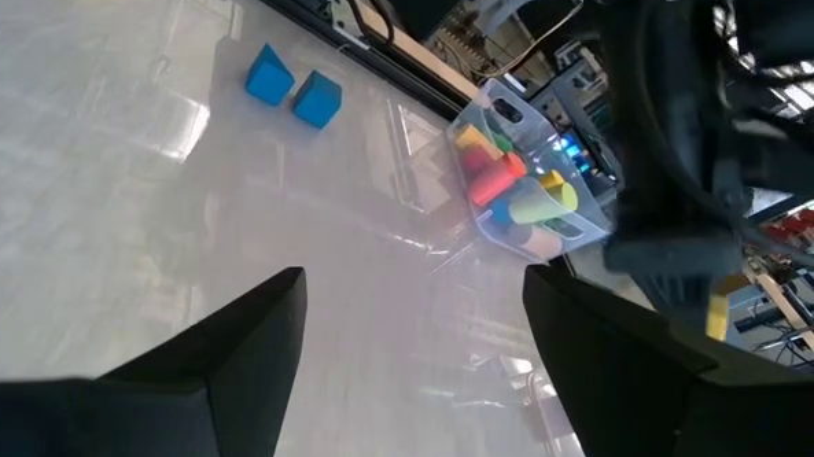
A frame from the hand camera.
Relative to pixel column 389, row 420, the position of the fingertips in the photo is higher.
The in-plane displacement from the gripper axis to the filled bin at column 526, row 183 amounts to 13.9 centimeters right and 6.9 centimeters down.
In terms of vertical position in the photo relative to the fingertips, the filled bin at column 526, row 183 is further up.
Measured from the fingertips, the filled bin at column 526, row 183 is 36.0 centimeters away.
